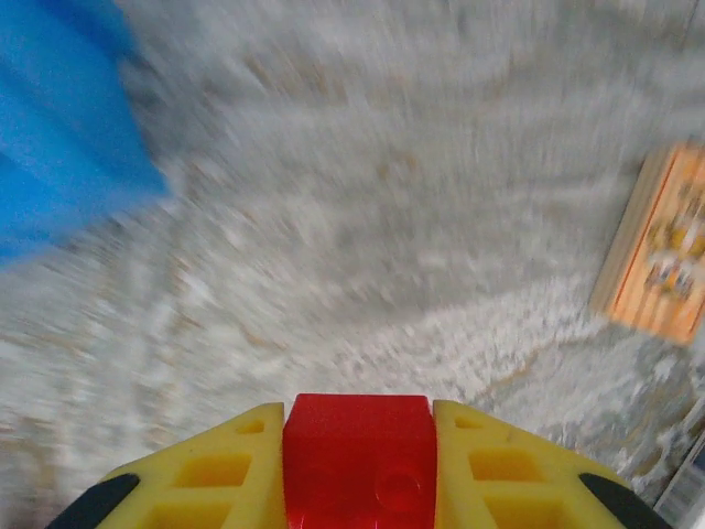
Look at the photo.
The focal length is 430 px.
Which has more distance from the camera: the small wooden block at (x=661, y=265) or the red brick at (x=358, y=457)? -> small wooden block
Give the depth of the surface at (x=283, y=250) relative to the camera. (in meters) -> 0.158
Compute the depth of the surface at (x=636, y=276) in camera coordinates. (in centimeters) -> 13.8
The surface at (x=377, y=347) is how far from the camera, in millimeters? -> 158
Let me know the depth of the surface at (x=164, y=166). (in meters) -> 0.159
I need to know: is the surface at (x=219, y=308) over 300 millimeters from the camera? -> no
